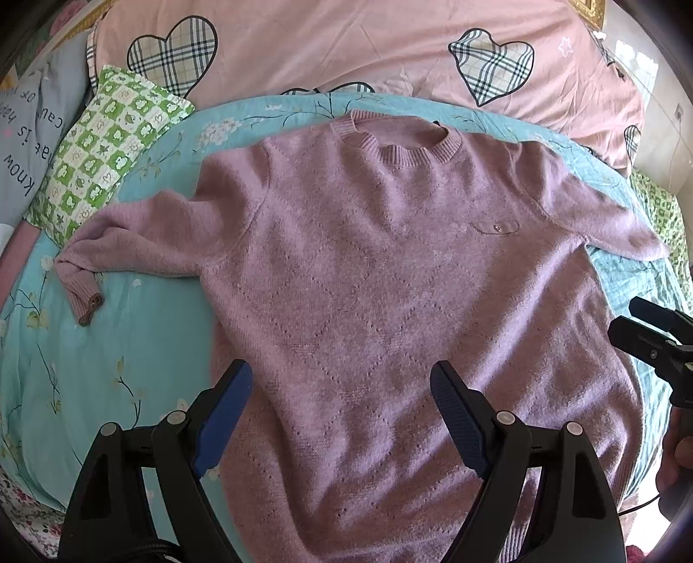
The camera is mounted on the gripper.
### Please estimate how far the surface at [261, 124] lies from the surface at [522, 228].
About 17.2 inches apart.

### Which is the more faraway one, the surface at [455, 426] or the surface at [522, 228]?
Farther: the surface at [522, 228]

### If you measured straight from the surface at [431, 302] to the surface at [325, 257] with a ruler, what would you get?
I'd say 4.5 inches.

